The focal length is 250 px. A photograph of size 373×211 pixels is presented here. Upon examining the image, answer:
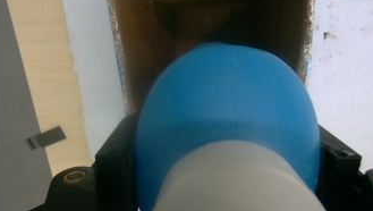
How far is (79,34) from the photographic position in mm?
309

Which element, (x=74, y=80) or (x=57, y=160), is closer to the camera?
(x=74, y=80)

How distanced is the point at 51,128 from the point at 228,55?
0.352 metres

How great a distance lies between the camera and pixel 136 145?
0.271 ft

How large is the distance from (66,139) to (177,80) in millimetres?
335

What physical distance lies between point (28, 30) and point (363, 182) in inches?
15.08

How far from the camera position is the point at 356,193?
0.071 metres

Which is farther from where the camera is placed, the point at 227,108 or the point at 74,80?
the point at 74,80

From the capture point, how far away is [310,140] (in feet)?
0.256

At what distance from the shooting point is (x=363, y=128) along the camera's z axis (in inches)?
11.74

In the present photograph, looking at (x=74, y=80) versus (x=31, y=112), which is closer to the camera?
(x=74, y=80)

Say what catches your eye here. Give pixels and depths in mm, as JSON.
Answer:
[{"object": "blue bottle", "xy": [227, 112], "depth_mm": 71}]

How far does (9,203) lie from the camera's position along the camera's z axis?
3.866 feet

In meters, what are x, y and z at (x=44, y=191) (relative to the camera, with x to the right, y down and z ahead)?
(-0.666, 0.403, 1.145)

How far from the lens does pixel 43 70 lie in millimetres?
336

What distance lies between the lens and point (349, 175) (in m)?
0.074

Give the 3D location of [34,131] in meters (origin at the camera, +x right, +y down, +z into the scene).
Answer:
(-0.659, 0.111, 1.066)

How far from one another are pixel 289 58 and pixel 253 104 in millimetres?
86
